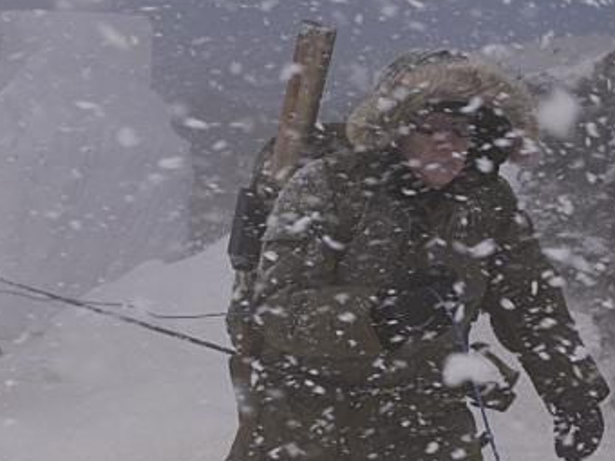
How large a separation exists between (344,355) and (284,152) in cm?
59

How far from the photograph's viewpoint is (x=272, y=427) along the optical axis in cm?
245

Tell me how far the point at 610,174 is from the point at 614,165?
54mm

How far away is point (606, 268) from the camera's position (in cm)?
601

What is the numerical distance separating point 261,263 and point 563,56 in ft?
55.4

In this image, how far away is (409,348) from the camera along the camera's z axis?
2.34 metres

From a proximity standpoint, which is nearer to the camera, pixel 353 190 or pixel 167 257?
pixel 353 190

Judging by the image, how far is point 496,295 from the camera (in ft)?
8.41

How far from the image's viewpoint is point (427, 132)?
2312 millimetres

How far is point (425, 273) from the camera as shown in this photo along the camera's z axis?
2258mm

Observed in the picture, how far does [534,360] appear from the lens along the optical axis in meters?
2.55

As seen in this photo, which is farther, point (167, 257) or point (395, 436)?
point (167, 257)

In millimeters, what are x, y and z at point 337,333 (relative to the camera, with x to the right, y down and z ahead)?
(62, 222, 2198)

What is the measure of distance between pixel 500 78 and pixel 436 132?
0.18 meters

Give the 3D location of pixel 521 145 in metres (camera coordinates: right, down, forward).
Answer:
(0.48, -0.19, 2.41)

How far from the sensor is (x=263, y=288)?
7.65 ft

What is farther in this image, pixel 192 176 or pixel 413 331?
pixel 192 176

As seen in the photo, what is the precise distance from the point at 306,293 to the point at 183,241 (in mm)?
15640

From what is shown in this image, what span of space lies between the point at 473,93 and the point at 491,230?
347mm

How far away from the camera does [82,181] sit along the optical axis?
17.3 m

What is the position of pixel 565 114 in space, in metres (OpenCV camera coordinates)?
(1.64, -0.74, 6.90)
